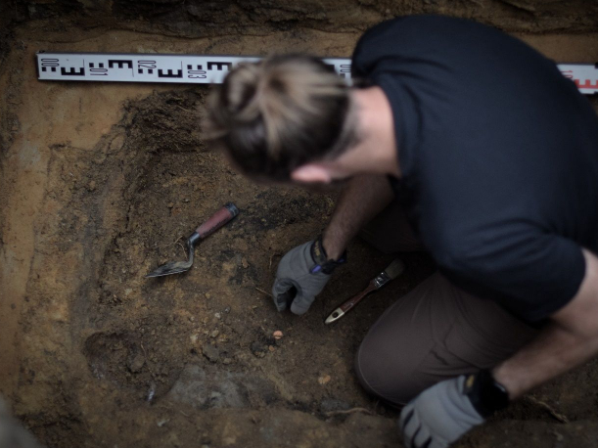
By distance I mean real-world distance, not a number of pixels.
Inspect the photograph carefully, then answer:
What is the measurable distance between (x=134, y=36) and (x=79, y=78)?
327 millimetres

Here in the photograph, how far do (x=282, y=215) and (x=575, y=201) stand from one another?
1.58 m

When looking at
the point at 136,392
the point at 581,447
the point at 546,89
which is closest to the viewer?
the point at 546,89

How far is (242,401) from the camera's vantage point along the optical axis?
97.8 inches

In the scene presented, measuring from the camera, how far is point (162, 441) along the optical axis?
2.15m

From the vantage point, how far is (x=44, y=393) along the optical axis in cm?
229

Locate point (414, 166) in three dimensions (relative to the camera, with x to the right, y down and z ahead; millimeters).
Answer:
(321, -159, 1553)

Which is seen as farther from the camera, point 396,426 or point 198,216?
point 198,216

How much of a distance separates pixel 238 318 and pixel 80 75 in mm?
1365

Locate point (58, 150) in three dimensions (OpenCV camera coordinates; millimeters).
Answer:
(-1115, -342, 2612)

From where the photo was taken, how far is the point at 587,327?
1.64 metres

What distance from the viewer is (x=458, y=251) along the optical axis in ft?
4.92

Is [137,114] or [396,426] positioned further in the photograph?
[137,114]

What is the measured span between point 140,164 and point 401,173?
169 cm

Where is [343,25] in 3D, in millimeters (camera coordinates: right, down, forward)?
(212, -954, 2700)

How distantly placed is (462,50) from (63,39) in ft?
6.27

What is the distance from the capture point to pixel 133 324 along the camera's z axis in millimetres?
2623

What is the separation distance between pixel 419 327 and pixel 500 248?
0.94 meters

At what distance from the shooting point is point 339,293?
9.07 feet

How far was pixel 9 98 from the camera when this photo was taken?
2.60 metres

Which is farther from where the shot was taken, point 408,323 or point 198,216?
point 198,216

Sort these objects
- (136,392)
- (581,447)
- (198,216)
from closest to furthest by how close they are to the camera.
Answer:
1. (581,447)
2. (136,392)
3. (198,216)

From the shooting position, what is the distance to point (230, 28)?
8.89 ft
